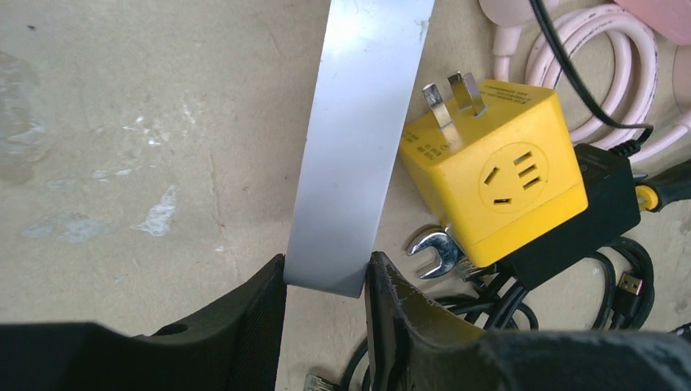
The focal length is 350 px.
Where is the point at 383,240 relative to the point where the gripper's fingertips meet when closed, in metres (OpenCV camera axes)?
(0.027, 0.001, 0.061)

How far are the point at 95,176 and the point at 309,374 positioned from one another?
17.1 centimetres

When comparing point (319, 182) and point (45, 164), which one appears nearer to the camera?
point (319, 182)

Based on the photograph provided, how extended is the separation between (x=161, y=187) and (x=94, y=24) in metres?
0.075

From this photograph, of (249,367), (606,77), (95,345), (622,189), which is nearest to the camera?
(95,345)

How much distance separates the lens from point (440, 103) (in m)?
0.156

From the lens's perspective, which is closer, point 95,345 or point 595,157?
point 95,345

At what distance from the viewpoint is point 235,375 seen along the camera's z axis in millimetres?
71

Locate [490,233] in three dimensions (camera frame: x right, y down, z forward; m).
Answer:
(0.060, 0.015, 0.150)

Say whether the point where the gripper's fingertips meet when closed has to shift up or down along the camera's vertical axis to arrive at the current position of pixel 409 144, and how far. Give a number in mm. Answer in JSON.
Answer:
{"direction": "up", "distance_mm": 50}

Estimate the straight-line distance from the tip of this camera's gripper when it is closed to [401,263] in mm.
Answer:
81

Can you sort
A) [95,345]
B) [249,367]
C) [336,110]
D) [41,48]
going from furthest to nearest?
[41,48] > [336,110] > [249,367] > [95,345]

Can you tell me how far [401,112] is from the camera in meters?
0.112

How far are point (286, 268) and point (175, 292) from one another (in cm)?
10.1

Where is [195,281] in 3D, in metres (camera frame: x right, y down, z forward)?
(-0.086, 0.046, 0.193)

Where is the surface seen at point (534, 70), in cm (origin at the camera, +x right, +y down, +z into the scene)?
(9.4, -6.5, 17.7)

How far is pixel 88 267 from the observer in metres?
0.179

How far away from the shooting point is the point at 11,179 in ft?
0.519

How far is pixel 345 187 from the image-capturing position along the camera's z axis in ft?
0.392

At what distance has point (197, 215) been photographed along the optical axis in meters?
0.182

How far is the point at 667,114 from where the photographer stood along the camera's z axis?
22.3 cm

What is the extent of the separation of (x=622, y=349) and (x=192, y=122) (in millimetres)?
175

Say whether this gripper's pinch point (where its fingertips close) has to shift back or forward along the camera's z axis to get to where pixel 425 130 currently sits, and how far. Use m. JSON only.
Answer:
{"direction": "forward", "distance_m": 0.019}

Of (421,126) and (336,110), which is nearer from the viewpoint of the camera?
(336,110)

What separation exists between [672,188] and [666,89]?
0.062 metres

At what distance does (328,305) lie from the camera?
0.217 meters

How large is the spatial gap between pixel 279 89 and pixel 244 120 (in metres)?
0.023
